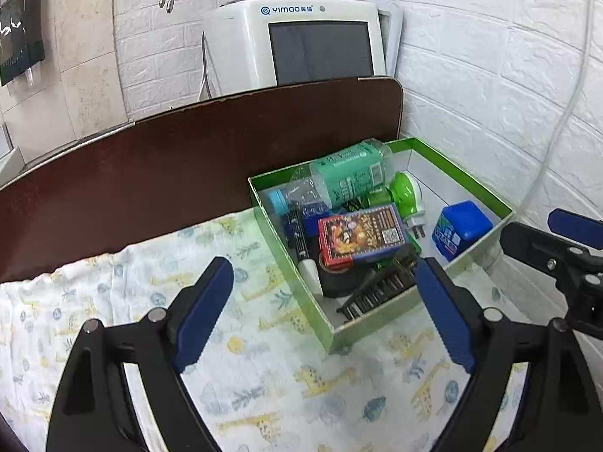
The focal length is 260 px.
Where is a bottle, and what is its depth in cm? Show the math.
Position in the image: (344, 175)
Endpoints: (271, 204), (390, 158)
Apparent size = √((390 − 271)² + (204 − 158)²) = 128 px
Actual size ≈ 14.7 cm
Distance = focal length × actual size ÷ apparent size = 260 × 14.7 ÷ 128 = 29.9 cm
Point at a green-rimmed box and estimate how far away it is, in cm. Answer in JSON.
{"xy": [444, 183], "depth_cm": 37.3}
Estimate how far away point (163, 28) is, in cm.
50.0
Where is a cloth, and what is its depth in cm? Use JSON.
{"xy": [275, 400], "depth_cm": 16.8}
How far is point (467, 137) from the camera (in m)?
0.322
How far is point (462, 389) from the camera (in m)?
0.170
